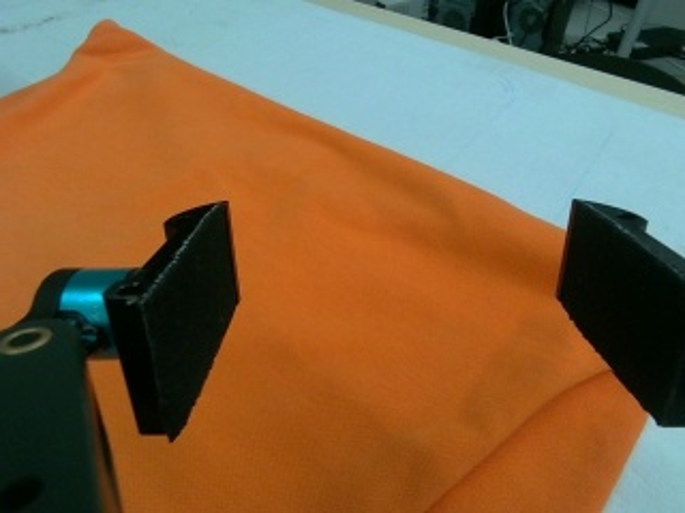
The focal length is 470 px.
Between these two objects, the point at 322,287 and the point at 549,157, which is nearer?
the point at 322,287

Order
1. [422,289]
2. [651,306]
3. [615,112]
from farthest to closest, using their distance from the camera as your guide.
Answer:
1. [615,112]
2. [422,289]
3. [651,306]

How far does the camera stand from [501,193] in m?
0.27

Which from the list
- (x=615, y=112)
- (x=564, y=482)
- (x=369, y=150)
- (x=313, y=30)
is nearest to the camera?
(x=564, y=482)

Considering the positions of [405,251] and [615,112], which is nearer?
[405,251]

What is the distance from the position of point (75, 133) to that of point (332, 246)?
0.20 metres

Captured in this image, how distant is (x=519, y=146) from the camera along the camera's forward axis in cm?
29.6

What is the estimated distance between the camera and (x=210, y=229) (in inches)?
3.93

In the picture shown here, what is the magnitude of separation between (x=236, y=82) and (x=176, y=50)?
0.08 meters

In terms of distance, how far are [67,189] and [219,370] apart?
6.24 inches

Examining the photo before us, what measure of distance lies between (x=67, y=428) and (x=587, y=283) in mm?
99

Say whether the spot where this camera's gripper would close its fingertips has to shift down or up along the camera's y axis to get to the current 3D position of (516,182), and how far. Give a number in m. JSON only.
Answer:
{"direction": "up", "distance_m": 0.050}

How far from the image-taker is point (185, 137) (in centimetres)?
29.5

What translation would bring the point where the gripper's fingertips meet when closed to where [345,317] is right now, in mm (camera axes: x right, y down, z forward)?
(-12, 20, 93)

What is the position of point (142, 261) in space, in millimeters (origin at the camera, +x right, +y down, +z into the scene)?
(-97, 3, 230)

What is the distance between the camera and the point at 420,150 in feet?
0.96

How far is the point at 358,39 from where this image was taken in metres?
0.41

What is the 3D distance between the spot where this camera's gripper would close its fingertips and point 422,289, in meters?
0.11

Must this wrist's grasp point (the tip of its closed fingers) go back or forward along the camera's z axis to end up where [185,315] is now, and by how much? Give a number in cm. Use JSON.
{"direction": "back", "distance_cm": 2.6}

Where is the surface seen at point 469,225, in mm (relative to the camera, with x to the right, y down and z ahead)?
(62, -15, 223)

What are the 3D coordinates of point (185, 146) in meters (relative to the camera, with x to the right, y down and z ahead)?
(-0.096, -0.068, 0.290)

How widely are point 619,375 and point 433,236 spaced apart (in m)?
0.14

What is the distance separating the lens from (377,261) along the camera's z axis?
0.740ft

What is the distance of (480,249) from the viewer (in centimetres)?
21.7

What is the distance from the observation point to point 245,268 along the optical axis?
0.739 feet

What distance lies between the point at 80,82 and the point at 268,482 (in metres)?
0.31

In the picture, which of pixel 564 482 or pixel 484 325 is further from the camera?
pixel 484 325
